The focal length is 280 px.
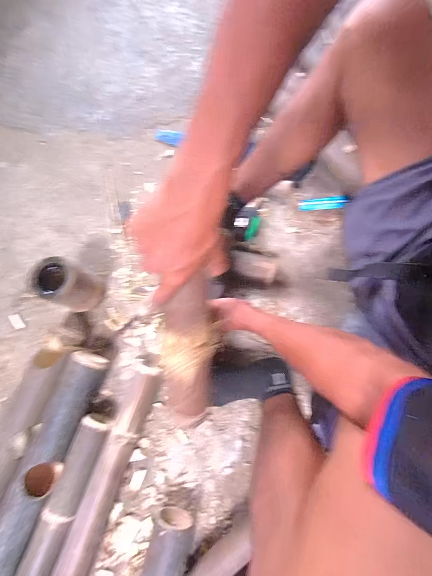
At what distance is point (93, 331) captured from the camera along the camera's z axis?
0.679m

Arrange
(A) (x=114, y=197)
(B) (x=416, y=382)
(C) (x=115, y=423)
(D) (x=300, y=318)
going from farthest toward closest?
(A) (x=114, y=197) > (D) (x=300, y=318) > (C) (x=115, y=423) > (B) (x=416, y=382)

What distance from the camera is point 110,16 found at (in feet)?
3.283

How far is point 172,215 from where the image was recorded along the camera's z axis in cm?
24.9

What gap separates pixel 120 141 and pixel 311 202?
1.989ft

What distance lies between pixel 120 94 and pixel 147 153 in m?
0.255

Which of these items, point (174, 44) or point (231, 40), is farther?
point (174, 44)

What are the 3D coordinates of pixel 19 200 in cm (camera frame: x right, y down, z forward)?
(-56.7, -25.3, 79.8)

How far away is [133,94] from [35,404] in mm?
933

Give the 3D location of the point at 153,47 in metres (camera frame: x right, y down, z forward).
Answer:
(-0.219, -0.839, 0.964)

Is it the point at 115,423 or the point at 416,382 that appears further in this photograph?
the point at 115,423

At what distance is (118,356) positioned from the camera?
65.8 cm

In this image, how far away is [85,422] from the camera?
564 millimetres

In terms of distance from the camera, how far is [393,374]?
29.3 cm

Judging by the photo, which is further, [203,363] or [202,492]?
[202,492]

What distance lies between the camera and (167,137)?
83.7 cm

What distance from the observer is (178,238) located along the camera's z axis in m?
0.261

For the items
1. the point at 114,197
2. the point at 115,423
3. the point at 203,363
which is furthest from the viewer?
the point at 114,197

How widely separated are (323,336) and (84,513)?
1.726ft

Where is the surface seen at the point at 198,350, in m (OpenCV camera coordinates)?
(-0.024, 0.084, 0.368)

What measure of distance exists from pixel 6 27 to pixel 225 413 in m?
1.574

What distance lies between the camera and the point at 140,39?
974mm

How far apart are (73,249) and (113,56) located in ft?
2.323
